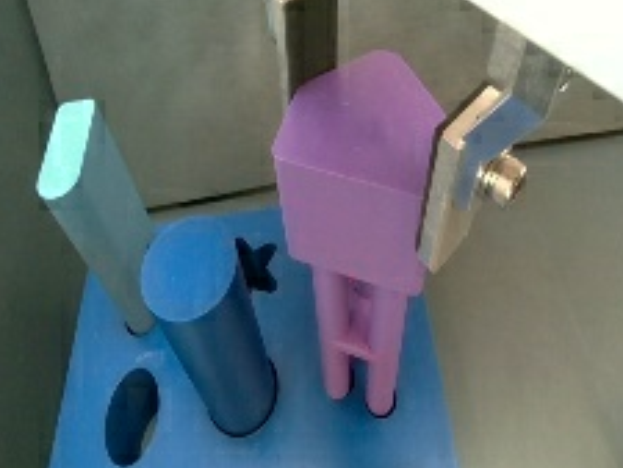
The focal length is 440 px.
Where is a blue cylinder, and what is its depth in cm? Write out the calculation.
Location: (195, 286)
Endpoints: (170, 342), (252, 315)
Apparent span = sqrt((252 - 170)^2 + (342 - 315)^2) = 86 px
Real span: about 3.6 cm
Depth = focal length * real span / apparent span = 440 * 3.6 / 86 = 18.4 cm
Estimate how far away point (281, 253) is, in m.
0.305
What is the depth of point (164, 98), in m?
0.373
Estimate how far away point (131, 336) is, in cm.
28.1
